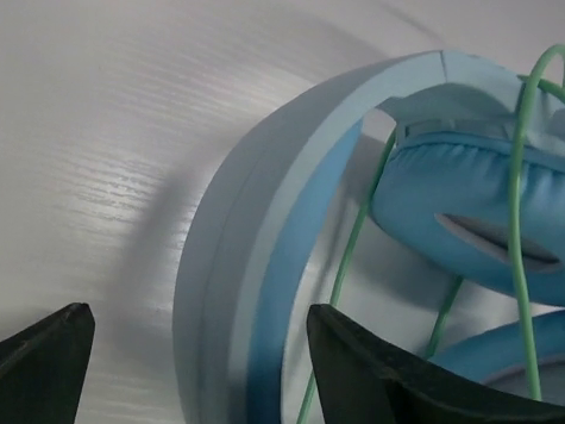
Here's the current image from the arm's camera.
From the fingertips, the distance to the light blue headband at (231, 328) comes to 44 millimetres.
